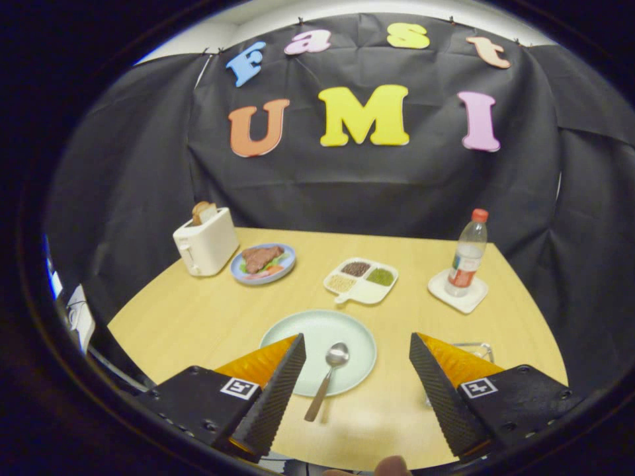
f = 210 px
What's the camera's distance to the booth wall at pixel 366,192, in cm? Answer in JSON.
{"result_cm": 81.5}
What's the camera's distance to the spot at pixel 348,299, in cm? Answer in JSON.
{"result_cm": 46.8}
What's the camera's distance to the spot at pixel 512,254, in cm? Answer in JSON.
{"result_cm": 66.5}
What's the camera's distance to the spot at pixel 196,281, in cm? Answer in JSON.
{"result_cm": 57.8}
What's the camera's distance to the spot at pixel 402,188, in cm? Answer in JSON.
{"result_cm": 76.7}
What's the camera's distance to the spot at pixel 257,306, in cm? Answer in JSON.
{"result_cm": 47.2}
